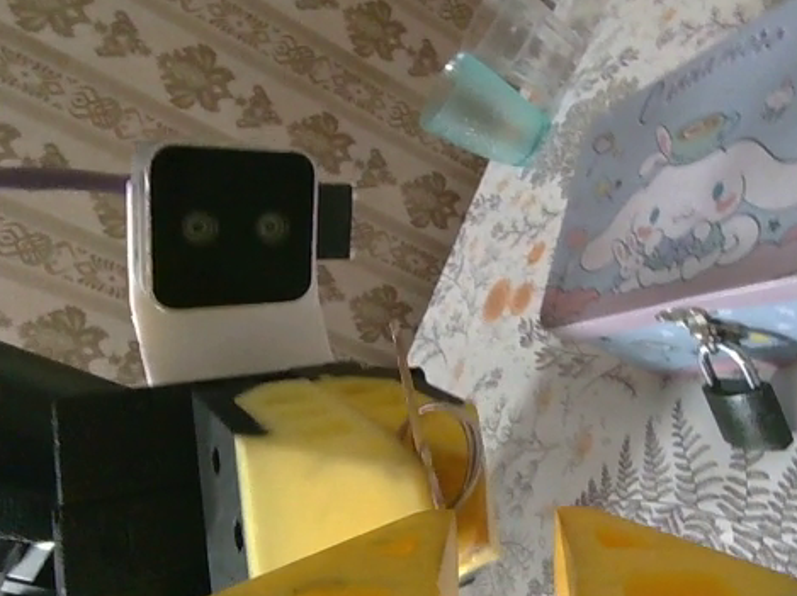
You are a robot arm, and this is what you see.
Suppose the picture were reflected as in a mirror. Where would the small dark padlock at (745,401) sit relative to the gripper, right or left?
Left.
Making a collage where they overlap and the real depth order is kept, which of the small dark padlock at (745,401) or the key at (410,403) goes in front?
The key.
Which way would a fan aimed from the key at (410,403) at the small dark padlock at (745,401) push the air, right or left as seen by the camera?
Right.
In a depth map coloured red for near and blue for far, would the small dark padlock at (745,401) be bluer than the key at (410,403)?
Yes.
